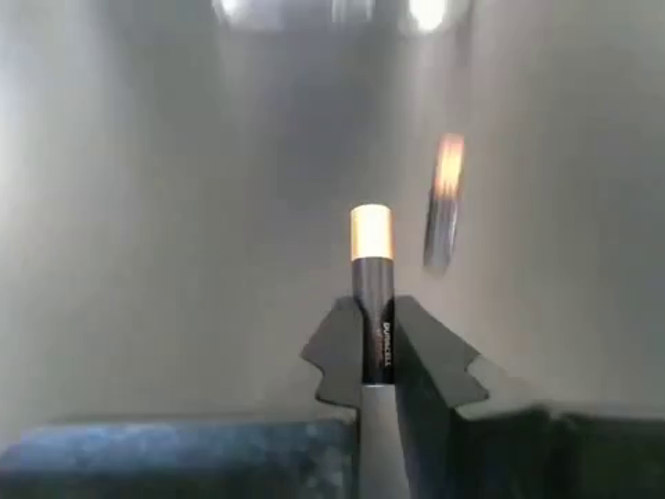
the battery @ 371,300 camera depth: 10.4cm
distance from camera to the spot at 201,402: 16.2cm
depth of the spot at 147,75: 22.5cm
